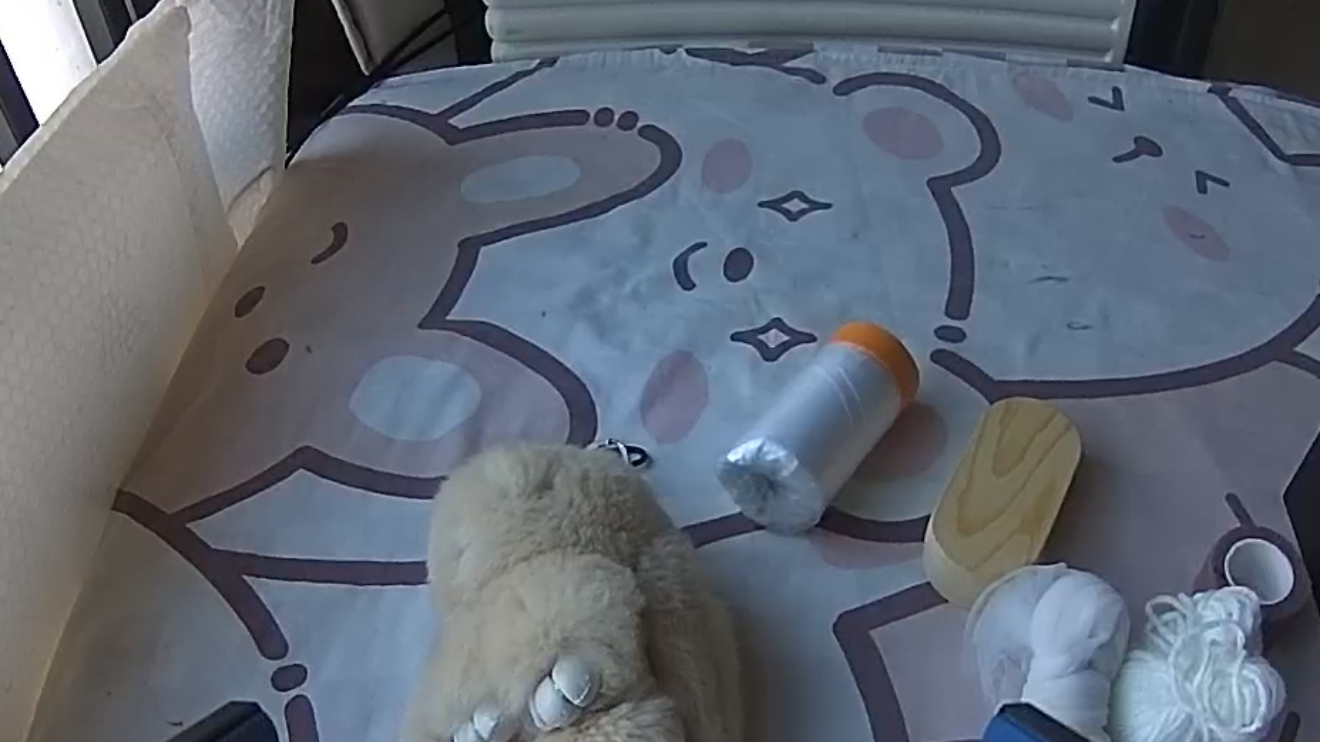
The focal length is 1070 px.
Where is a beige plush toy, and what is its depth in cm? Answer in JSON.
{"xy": [573, 721], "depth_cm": 31.2}
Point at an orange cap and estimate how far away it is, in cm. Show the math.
Position in the image: (865, 335)
Edges: (848, 324), (918, 387)
Apparent span = sqrt((918 - 848)**2 + (387 - 324)**2) = 94 px
Real span ~ 3.8 cm
Depth = focal length * real span / apparent span = 1070 * 3.8 / 94 = 43.3 cm
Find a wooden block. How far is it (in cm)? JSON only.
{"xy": [1000, 503], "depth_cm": 38.4}
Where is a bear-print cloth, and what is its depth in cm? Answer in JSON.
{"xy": [620, 245], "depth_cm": 53.2}
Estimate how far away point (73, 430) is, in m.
0.434
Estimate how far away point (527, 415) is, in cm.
46.4
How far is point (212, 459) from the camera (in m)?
0.478
